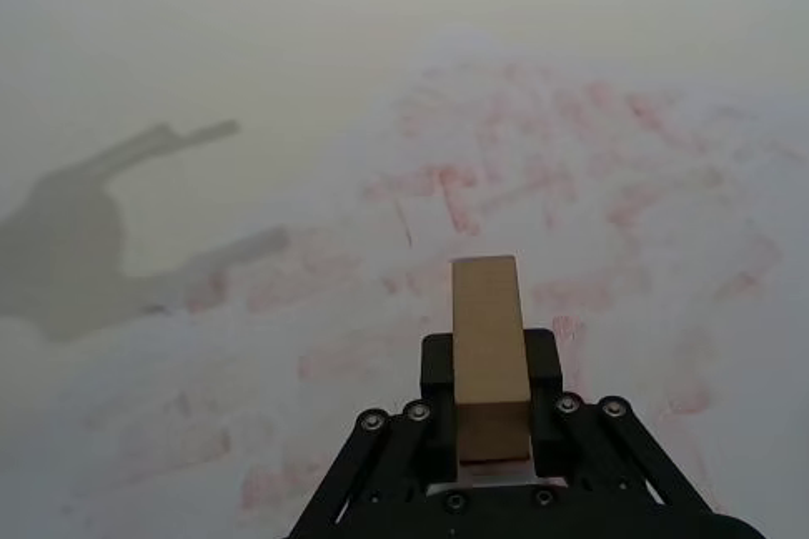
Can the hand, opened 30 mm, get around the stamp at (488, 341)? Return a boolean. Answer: true
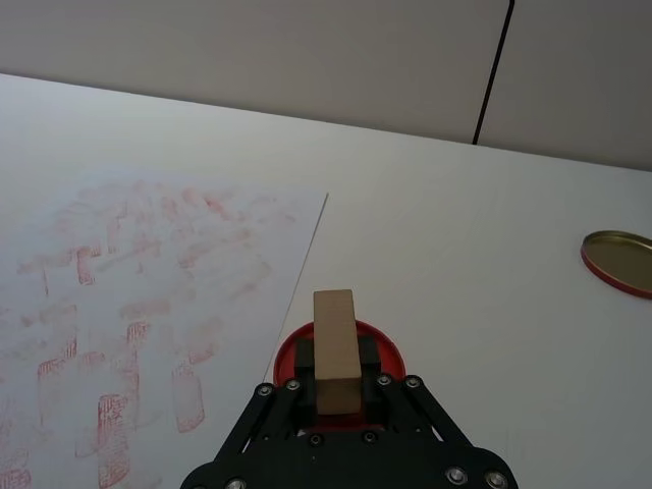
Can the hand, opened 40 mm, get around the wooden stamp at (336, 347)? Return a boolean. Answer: true
